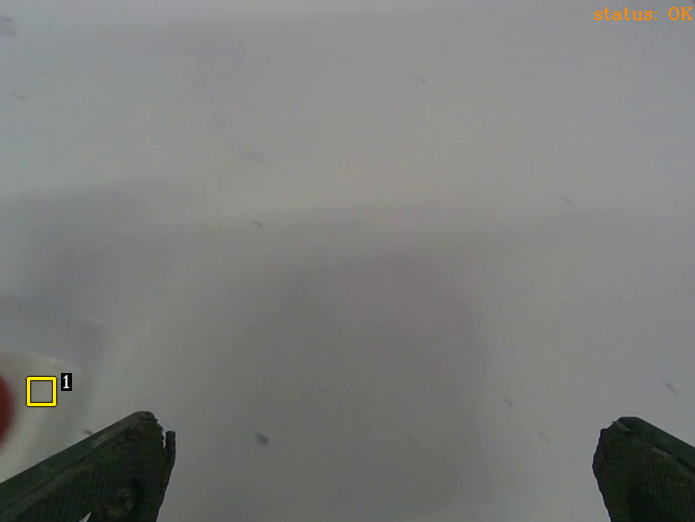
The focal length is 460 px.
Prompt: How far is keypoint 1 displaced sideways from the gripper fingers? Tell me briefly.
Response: 9.2 centimeters to the left, more or less.

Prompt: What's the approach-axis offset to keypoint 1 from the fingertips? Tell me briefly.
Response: 2.7 centimeters ahead.

